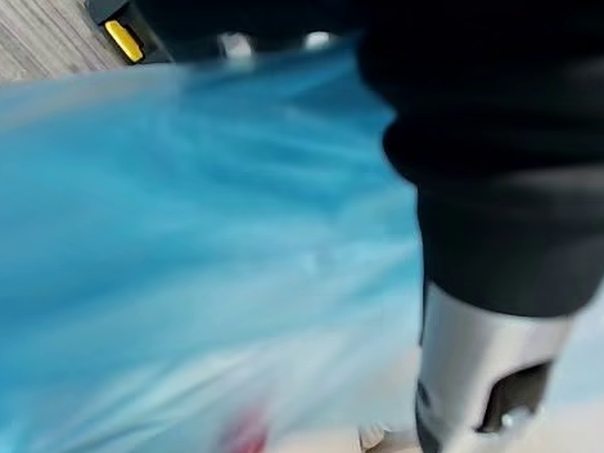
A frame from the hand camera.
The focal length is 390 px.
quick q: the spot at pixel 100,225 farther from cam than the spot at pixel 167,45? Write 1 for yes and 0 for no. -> 1
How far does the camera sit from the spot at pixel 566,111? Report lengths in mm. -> approx. 44 millimeters
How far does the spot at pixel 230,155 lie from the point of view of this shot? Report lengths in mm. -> approx. 132 millimeters
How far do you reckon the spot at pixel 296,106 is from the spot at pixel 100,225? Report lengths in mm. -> approx. 90 millimeters
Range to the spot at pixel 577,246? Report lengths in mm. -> approx. 51 millimeters
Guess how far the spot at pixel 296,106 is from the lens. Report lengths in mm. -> approx. 119 millimeters
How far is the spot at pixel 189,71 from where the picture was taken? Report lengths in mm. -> approx. 111 millimeters
